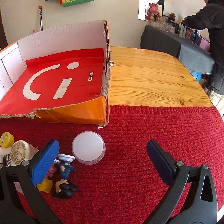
Input: Estimate how far pixel <132, 108> lies from the white round container at <88, 148> in the physical scene. Answer in inches. Round it. Return JSON.
Output: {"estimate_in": 4}
Input: Taking 2.7 inches as the threshold, is the white round container at <88, 148> beyond it from the camera? Return JSON.
Output: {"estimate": true}
Input: How far do you reckon pixel <93, 55> is from pixel <106, 180>? Answer in inches. Round it. Return JSON.
Output: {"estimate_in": 11}
Input: What depth does the camera see pixel <51, 94> at? Answer in inches. Round it. Return JSON.
Output: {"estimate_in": 7}
Input: Pixel <132, 108> — depth? Answer in inches. Round it. Return JSON.
Output: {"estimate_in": 6}
Input: How far are pixel <125, 161> and pixel <51, 94> from each other? Answer in inches. Round it. Return JSON.
Output: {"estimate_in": 6}
Input: Depth reading at pixel <106, 180>? Answer in inches. Round it. Return JSON.
Output: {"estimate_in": 4}
